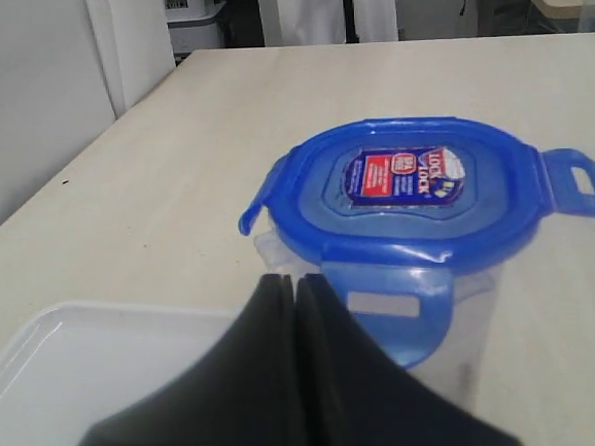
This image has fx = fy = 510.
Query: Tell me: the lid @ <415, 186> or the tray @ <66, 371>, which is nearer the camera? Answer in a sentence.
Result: In this photo, of the lid @ <415, 186> and the tray @ <66, 371>, the one closer to the camera is the lid.
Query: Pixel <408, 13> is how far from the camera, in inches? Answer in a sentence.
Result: The camera sees pixel <408, 13> at a depth of 89.2 in.
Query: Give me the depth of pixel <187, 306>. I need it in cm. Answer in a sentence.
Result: The estimated depth of pixel <187, 306> from the camera is 36.9 cm.
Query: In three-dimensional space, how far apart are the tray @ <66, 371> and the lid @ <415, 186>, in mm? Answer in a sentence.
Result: The 3D distance between the tray @ <66, 371> and the lid @ <415, 186> comes to 279 mm.
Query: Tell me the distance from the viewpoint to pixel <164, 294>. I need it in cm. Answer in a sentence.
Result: Pixel <164, 294> appears at a camera distance of 38.3 cm.
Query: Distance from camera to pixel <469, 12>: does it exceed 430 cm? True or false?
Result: false
